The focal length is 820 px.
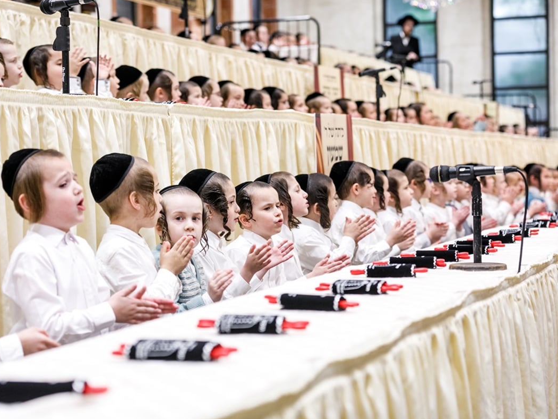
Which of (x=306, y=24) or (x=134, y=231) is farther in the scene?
(x=306, y=24)

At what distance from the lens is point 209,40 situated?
8.35m

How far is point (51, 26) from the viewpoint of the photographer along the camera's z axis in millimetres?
5842

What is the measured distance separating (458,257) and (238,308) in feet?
5.11

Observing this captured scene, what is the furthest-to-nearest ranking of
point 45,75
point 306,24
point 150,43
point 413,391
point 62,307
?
point 306,24
point 150,43
point 45,75
point 62,307
point 413,391

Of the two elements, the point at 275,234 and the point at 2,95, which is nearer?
the point at 2,95

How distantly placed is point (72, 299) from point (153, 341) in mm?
1014

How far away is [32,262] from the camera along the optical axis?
2534mm

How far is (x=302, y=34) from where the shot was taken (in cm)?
1254

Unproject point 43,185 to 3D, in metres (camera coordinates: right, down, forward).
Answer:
(-0.77, -0.08, 2.70)

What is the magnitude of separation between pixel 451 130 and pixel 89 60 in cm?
379

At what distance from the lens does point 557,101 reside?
17135 mm

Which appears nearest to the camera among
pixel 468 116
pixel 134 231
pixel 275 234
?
pixel 134 231

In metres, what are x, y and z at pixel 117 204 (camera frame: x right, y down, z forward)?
(-0.62, -0.02, 3.17)

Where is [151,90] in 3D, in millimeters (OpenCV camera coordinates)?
(-906, -847, 5832)

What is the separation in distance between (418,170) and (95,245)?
131 inches

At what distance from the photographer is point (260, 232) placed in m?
4.01

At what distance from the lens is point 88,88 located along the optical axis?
5.42 meters

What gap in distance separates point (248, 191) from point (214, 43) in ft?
15.2

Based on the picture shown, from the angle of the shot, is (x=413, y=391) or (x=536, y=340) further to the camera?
(x=536, y=340)

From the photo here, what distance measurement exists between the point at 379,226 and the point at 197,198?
2393 mm

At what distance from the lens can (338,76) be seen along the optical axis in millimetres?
9587

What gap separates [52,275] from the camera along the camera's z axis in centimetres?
258
